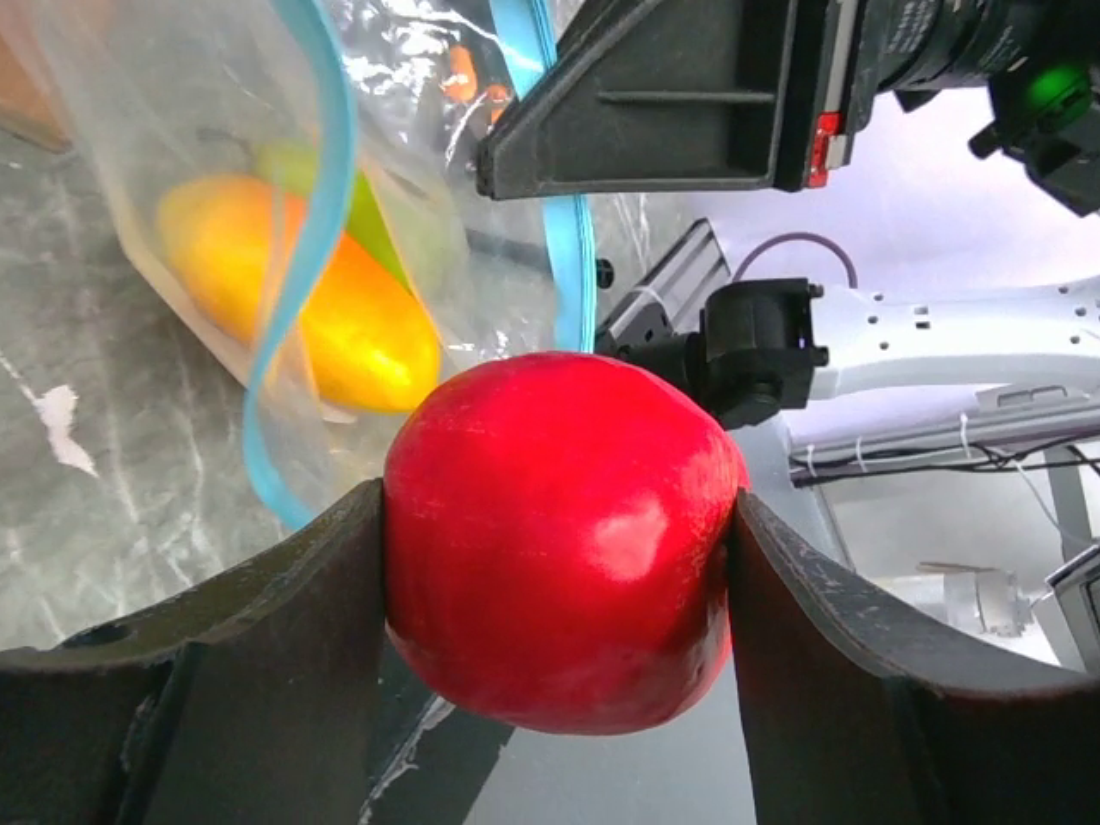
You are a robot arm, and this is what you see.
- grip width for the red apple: 5.8 cm.
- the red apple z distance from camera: 11.8 cm.
